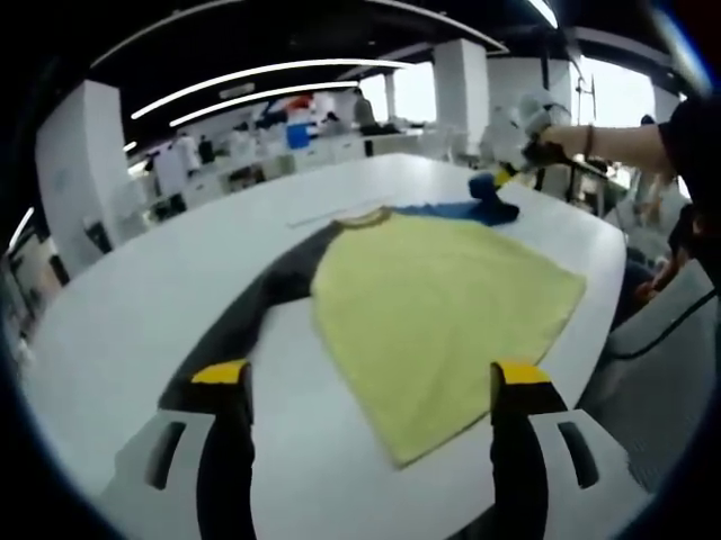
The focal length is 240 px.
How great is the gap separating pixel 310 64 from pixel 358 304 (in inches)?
216.47

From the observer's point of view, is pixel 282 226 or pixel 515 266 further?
pixel 282 226

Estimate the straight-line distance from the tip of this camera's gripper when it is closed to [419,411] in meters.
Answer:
0.106

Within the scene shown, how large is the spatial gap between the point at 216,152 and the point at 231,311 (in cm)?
594.1

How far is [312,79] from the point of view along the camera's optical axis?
4721mm

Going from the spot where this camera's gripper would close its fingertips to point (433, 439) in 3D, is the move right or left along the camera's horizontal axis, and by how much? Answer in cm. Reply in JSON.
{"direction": "right", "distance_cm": 5.5}

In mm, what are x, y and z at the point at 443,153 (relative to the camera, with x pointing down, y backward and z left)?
(-1315, -2501, -870)

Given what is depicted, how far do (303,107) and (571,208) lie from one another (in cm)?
620.7

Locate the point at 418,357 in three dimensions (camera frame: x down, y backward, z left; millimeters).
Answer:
(93, -227, -50)

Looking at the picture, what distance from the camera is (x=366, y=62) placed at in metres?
3.929

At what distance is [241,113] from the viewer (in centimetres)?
447.9

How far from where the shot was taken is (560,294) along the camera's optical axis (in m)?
0.265

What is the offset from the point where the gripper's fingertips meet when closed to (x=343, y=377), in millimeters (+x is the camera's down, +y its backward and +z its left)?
(60, -92, 23)

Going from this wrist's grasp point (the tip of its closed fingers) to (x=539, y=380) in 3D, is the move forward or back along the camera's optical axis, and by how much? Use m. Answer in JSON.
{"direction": "back", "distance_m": 0.048}

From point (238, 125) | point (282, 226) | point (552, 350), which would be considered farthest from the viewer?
point (238, 125)

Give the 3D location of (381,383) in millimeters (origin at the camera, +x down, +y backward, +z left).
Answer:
(111, -207, -12)

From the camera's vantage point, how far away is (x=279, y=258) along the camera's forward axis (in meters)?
0.392

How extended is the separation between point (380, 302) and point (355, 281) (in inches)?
2.12

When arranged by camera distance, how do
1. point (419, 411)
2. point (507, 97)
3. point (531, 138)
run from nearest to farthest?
point (419, 411)
point (531, 138)
point (507, 97)

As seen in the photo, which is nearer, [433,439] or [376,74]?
[433,439]

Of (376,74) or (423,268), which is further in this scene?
(376,74)

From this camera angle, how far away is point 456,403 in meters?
0.179

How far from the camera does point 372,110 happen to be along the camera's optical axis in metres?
4.176

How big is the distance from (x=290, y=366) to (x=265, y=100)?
21.680 ft

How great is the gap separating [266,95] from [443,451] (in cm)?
679.4

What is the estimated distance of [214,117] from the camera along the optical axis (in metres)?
4.216

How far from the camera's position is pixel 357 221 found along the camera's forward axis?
499 mm
